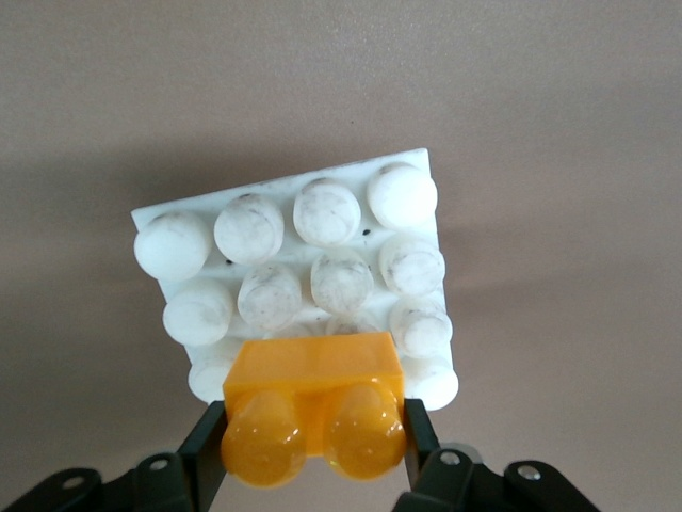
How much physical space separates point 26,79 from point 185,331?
0.367 feet

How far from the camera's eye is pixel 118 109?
159 millimetres

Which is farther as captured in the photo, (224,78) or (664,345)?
(664,345)

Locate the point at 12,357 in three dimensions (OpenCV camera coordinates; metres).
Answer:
(-0.154, 0.045, 0.189)

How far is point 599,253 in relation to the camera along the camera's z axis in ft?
0.682

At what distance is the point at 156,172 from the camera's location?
170 mm

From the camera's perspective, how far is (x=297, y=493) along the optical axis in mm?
237

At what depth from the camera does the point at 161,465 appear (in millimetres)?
111

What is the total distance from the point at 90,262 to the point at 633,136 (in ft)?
0.825

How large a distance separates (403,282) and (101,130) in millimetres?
135

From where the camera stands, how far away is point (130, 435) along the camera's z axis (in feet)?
0.693

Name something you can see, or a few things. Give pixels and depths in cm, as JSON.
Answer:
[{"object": "yellow block", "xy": [312, 412], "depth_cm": 13.6}]

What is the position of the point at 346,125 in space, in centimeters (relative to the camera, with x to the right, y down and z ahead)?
(0.1, -5.6, 17.2)

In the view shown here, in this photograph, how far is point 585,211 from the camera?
0.199 meters

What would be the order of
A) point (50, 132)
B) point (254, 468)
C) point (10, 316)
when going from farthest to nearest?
1. point (10, 316)
2. point (50, 132)
3. point (254, 468)

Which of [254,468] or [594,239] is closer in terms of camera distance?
[254,468]

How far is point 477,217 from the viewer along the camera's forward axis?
0.633 ft

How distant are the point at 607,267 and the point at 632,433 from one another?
121 millimetres
